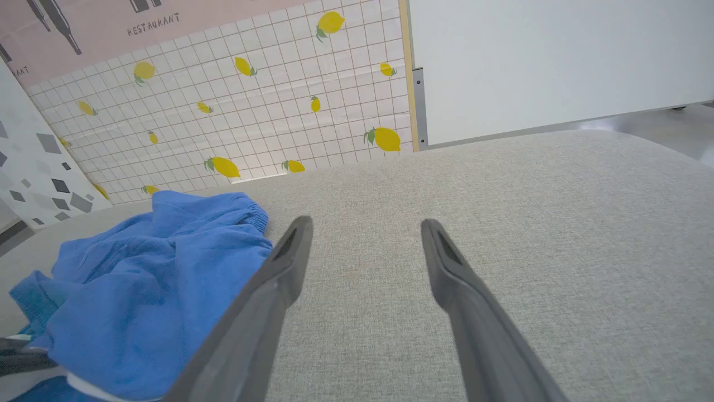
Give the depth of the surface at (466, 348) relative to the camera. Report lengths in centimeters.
6.9 centimeters

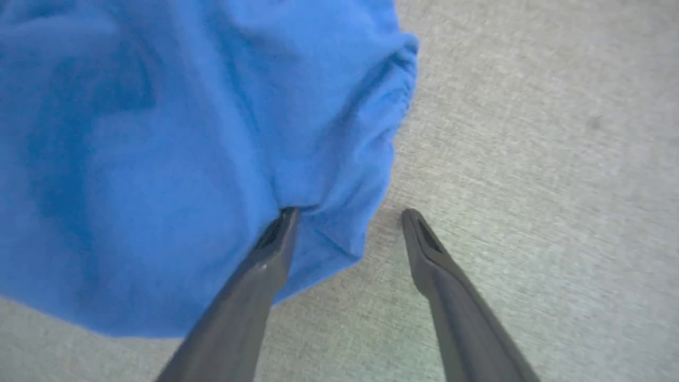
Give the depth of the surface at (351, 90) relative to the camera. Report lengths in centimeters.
9.8 centimeters

